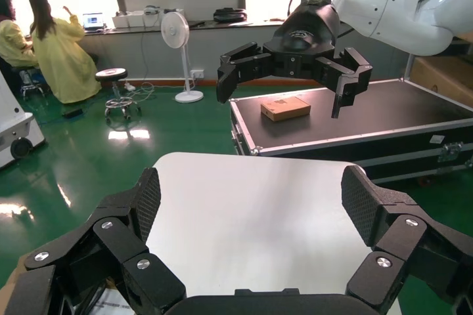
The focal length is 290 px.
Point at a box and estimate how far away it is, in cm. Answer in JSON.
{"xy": [280, 109], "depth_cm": 158.3}
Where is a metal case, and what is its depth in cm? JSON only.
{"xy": [408, 134], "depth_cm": 143.7}
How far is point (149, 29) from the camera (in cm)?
351.1
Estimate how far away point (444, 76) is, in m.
2.12
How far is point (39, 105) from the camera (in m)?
3.22
